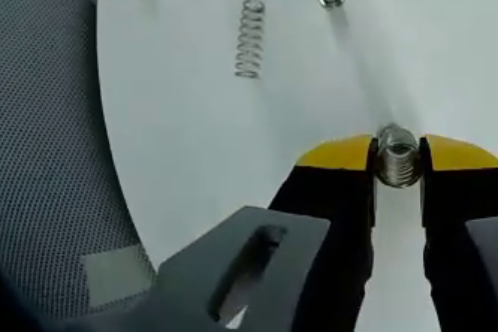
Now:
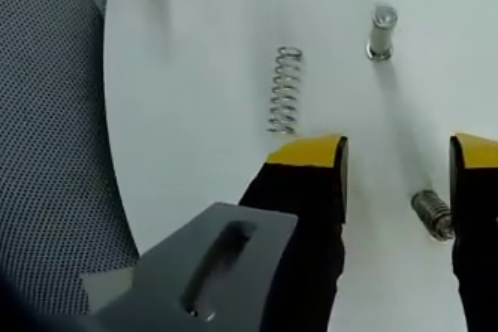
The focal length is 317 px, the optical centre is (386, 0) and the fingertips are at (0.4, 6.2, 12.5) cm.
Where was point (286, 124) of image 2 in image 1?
[250, 68]
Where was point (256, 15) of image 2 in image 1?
out of view
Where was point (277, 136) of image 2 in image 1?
[243, 81]
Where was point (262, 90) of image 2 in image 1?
[231, 42]
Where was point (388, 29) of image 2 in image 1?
out of view
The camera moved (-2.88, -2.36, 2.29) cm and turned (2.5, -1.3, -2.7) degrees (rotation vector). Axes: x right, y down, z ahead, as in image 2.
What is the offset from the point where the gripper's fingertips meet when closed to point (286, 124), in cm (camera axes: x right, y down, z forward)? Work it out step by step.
In image 1: (250, 68)
Lens distortion: too large to triangulate
Depth ~ 17.2 cm
Right of the camera ~ -6.0 cm
Down from the camera ~ 7.4 cm
From the fingertips = (right, down, depth) - fingertips = (-6.0, 7.4, 17.2) - (0.4, 6.2, 12.5) = (-6.4, 1.2, 4.7) cm
Between the fingers? no
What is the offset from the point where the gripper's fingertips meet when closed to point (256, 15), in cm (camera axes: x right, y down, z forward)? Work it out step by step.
In image 1: out of view, so can't triangulate
Depth ~ 20.0 cm
Right of the camera ~ -8.7 cm
Down from the camera ~ 1.0 cm
From the fingertips = (right, down, depth) - fingertips = (-8.7, 1.0, 20.0) - (0.4, 6.2, 12.5) = (-9.1, -5.2, 7.5) cm
Between the fingers? no
